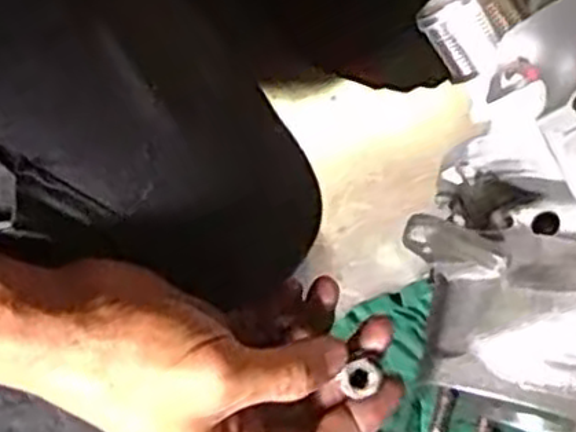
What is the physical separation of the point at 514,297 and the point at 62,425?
0.277 metres

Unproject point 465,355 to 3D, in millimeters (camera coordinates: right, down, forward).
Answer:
(78, 61, 393)

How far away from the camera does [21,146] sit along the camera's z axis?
34.6 centimetres

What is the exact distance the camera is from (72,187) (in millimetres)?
358

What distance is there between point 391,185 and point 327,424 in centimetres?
20.3

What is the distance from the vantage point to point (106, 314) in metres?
0.333

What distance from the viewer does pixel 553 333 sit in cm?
36.8

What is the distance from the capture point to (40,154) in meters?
0.351

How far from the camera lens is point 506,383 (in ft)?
1.256

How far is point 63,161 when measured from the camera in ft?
1.171

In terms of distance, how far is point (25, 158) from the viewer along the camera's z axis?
0.347 meters

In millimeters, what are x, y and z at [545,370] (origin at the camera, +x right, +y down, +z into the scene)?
(108, 65, 375)

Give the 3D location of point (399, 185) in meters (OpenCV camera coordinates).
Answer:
(0.067, -0.018, 0.544)

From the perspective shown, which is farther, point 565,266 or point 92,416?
point 565,266

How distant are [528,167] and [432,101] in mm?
148

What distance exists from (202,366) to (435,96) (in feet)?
0.947

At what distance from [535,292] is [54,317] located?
0.637 feet

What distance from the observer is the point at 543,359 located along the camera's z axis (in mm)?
374

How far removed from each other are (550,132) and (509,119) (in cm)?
8.7
